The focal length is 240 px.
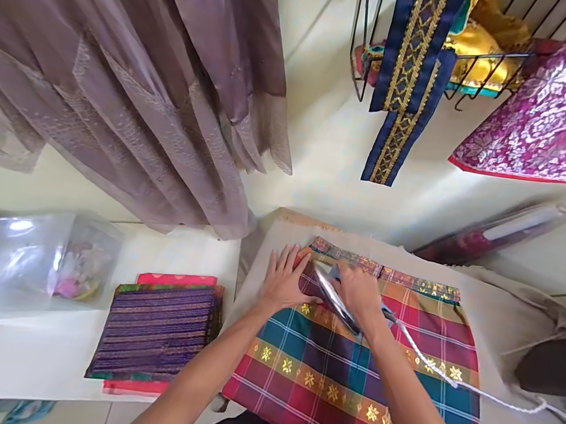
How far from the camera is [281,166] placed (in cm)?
51.7

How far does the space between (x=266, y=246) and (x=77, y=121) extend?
19.03 inches

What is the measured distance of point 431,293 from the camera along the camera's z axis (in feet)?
1.971

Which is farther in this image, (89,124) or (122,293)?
(122,293)

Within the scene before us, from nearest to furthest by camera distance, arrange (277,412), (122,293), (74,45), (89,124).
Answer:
(74,45)
(89,124)
(277,412)
(122,293)

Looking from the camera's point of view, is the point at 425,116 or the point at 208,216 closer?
the point at 425,116

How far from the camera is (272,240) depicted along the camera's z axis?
68.8cm

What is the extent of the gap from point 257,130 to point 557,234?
0.811 metres

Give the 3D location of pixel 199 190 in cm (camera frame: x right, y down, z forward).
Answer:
(-20.2, -5.2, 58.7)

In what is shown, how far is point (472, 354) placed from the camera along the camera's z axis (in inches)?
20.82

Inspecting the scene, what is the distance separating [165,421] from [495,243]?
923 millimetres

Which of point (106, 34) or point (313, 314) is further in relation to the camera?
point (313, 314)

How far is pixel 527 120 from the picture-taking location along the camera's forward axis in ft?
0.963

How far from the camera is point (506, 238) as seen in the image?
712 millimetres

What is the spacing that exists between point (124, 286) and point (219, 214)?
0.363 meters

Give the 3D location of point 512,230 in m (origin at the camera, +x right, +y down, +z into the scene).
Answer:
(0.655, 0.054, 0.691)

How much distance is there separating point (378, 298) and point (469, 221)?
504 millimetres

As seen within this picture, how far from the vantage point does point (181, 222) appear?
0.769 meters

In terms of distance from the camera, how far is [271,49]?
0.328 meters

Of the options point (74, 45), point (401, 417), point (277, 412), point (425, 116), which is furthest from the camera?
point (277, 412)

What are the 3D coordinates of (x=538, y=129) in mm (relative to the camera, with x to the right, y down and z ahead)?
(319, -103, 303)

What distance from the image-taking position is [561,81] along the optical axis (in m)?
0.251

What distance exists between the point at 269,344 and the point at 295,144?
1.489ft
